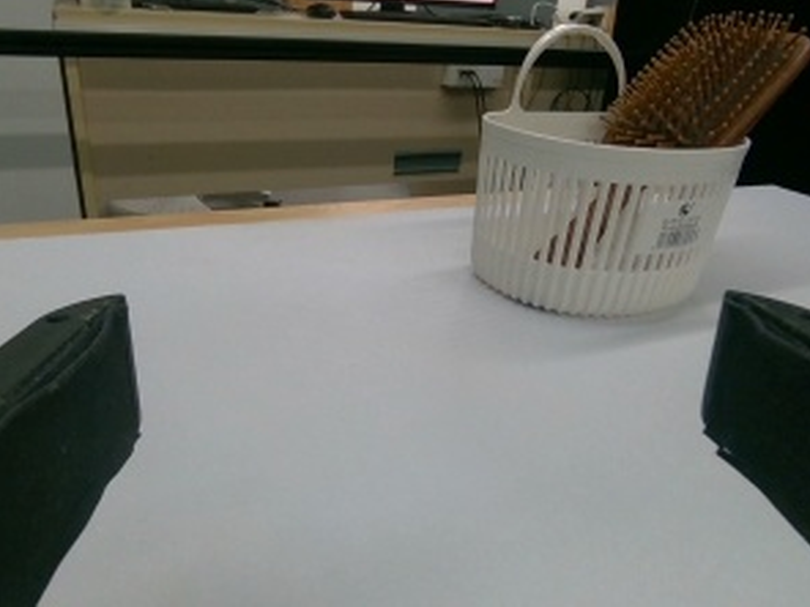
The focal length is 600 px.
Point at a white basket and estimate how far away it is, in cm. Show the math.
Pixel: (600, 214)
Opposite edges: (483, 136), (715, 226)
Span in the image = sqrt((715 - 483)^2 + (226 - 136)^2) = 249 px
Real span ≈ 14.2 cm
Distance from the camera = focal length * real span / span in the image = 600 * 14.2 / 249 = 34.2 cm
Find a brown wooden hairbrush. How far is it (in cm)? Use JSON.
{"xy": [707, 86], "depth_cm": 36.7}
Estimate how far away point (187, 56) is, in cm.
104.2
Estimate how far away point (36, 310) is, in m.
0.32
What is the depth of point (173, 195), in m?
1.46
